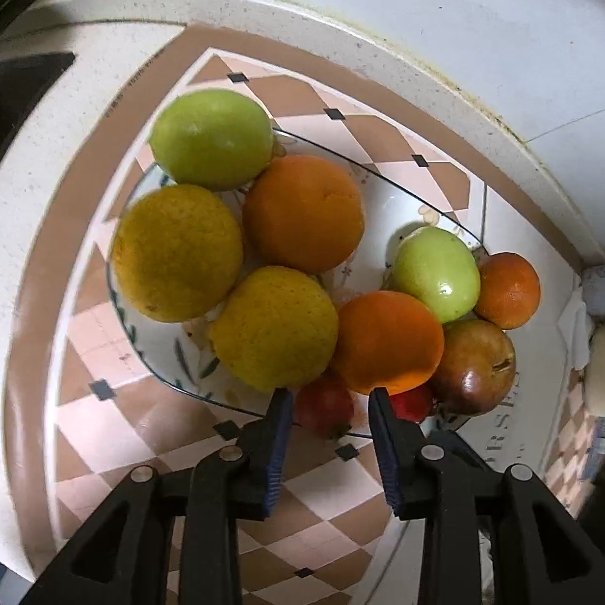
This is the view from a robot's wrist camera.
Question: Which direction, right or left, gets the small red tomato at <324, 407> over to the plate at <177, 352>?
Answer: left

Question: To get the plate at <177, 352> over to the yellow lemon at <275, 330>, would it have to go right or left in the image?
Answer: right

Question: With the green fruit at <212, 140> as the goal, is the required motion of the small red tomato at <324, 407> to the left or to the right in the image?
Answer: left

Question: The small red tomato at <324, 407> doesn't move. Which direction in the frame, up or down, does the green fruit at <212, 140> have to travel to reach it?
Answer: down

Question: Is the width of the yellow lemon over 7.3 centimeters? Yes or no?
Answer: No.

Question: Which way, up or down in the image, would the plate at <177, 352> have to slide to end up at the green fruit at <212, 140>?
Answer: up

